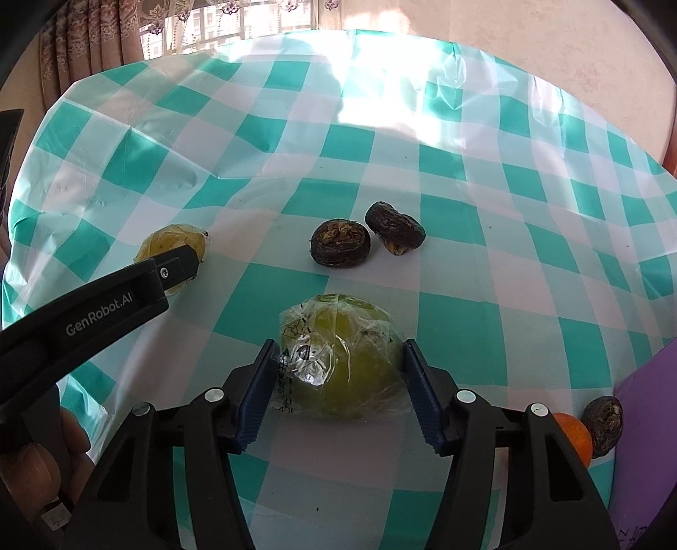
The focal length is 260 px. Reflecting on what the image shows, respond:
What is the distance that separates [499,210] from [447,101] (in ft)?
0.601

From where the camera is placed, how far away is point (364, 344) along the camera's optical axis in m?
0.097

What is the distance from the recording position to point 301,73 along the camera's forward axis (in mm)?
283

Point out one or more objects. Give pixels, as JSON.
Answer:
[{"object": "crinkled clear bag", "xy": [342, 360]}]

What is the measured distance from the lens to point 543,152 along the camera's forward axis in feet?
0.823

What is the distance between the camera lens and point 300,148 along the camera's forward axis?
28.1 cm

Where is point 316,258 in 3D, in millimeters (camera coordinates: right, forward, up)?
(-15, 163, 14)

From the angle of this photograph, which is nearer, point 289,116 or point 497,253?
point 497,253

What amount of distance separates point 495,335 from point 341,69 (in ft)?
1.211

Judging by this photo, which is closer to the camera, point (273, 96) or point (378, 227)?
point (378, 227)

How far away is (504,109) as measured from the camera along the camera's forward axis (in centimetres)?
25.0

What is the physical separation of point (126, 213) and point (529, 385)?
367mm

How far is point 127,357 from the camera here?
0.398ft

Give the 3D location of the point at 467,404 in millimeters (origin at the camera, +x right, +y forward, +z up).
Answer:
(39, 67, -38)

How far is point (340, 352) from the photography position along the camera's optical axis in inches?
3.77

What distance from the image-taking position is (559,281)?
163mm

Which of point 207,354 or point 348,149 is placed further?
point 348,149

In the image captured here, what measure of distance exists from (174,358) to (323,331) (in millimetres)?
96
